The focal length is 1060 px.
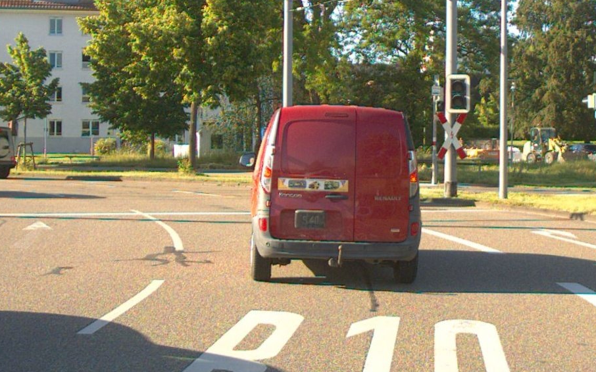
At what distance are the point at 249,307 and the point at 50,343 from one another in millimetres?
2107

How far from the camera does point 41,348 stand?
7.48 m

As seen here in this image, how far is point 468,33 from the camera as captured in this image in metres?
53.6

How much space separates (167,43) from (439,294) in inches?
1196

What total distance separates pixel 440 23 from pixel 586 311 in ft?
165

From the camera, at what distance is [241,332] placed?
8181 mm

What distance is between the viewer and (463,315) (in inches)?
357

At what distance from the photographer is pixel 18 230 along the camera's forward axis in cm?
1650

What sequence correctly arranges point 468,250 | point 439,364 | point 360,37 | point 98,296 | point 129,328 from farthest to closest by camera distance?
point 360,37
point 468,250
point 98,296
point 129,328
point 439,364

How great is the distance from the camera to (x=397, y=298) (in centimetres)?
999

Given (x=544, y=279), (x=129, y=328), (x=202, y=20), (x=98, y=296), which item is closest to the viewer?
(x=129, y=328)

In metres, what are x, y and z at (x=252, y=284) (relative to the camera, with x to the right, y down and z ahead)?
(-0.46, 0.95, 10.79)

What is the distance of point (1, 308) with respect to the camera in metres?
9.08

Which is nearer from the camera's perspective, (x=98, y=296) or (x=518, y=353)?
(x=518, y=353)

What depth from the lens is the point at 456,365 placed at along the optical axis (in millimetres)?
7170

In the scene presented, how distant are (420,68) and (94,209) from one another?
3826 cm

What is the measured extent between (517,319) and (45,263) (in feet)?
18.8

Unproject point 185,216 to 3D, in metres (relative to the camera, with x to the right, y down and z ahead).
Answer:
(-2.13, 0.55, 20.33)

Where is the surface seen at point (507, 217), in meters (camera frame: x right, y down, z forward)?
(4.25, 0.60, 21.44)

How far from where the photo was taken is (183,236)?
51.9ft

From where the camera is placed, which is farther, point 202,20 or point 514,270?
point 202,20

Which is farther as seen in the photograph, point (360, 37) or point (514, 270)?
point (360, 37)

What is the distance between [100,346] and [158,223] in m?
10.7
